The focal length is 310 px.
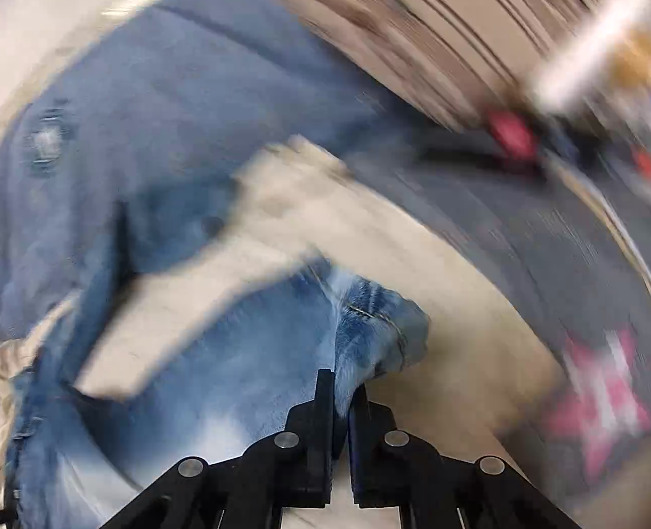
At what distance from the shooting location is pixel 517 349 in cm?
14.3

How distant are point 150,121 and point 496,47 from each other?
48.0 cm

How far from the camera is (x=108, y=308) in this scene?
1.015 ft

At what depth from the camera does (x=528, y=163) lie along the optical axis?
0.258m

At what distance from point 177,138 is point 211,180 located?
0.169 meters

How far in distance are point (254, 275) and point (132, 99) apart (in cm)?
41.3

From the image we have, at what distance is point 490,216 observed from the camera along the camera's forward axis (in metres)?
0.220

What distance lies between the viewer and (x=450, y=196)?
0.816 ft

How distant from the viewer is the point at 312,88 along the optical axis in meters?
0.403

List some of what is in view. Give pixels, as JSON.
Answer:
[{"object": "striped pillow", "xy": [432, 25]}, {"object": "jeans", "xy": [229, 380]}]

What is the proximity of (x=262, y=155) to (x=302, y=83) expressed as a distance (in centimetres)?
12.4

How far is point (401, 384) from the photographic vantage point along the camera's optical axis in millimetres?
151

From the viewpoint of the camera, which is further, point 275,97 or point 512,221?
point 275,97

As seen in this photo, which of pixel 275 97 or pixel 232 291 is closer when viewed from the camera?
pixel 232 291

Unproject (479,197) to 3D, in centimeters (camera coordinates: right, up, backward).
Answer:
(13.0, 6.0, -24.0)

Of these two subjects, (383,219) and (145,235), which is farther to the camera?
(145,235)

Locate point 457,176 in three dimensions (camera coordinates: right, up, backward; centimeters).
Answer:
(12.3, 8.5, -26.9)

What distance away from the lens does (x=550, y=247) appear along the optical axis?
0.184 m
